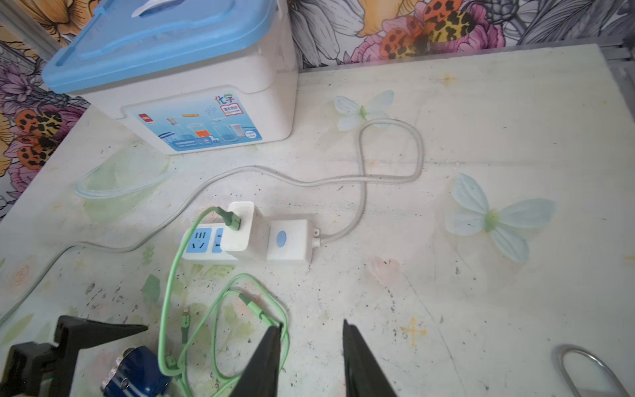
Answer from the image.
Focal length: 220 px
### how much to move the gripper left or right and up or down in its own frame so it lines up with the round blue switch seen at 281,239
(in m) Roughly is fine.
left by 0.04 m, then down by 0.08 m

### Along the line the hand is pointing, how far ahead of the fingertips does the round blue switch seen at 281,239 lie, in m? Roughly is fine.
0.18 m

